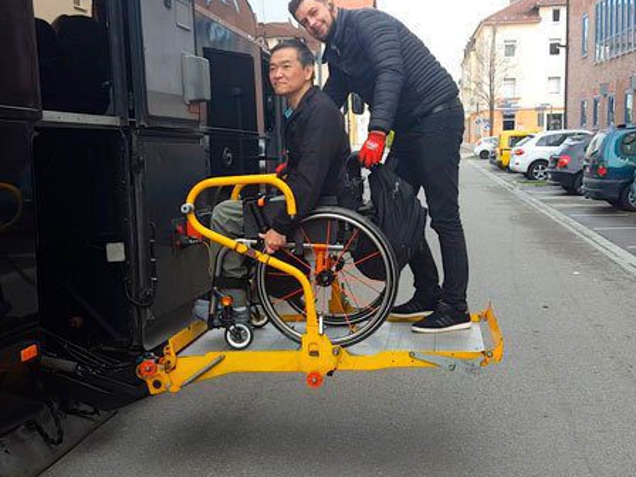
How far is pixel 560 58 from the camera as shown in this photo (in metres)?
75.7

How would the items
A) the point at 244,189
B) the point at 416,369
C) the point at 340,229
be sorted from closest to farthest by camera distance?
the point at 340,229
the point at 244,189
the point at 416,369

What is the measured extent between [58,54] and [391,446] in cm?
267

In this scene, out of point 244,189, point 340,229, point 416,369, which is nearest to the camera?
point 340,229

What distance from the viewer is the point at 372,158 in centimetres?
398

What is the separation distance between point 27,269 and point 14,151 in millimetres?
492

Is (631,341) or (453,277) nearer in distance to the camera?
(453,277)

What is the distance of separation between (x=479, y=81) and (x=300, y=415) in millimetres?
73177

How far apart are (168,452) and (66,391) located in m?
0.74

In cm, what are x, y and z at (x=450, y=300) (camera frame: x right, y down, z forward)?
(70, 32, 452)

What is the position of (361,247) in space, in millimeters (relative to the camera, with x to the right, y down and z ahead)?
(207, 44, 4108)

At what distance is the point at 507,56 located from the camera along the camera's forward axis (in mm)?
76398

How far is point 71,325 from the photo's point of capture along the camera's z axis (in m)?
4.52

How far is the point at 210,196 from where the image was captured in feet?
15.8

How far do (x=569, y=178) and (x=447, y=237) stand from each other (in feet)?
63.7

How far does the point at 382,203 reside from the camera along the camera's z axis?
13.9 feet

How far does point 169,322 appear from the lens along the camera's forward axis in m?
4.57

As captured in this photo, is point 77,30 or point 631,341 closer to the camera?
point 77,30

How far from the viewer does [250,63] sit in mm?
6705

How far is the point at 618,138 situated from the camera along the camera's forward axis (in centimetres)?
1769

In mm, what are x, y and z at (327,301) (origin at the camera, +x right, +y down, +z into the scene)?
(48, 331, 4507)

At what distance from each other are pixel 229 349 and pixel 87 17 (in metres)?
1.78

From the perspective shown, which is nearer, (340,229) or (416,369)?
(340,229)
